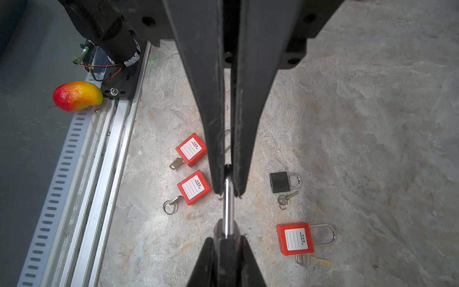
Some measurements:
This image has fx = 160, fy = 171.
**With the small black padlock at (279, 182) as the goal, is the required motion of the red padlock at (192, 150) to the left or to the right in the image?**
right

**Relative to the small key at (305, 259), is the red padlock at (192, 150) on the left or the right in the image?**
left

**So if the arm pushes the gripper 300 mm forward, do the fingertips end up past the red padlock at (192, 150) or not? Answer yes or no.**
Yes

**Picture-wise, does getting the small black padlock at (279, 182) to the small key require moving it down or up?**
down

